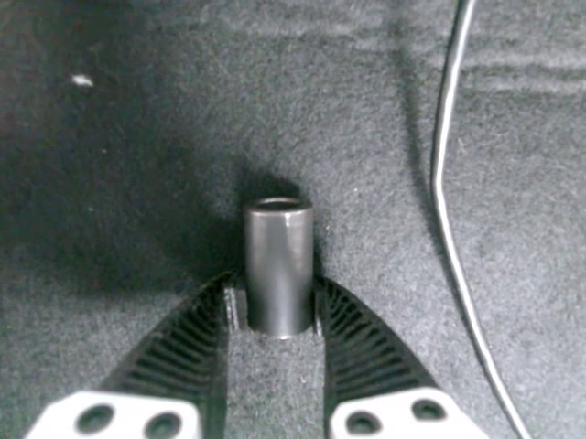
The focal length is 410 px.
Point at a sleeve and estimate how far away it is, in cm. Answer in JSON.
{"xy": [278, 260], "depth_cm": 10.7}
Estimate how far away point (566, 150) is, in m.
0.121
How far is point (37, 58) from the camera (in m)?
0.115
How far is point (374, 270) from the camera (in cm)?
12.7
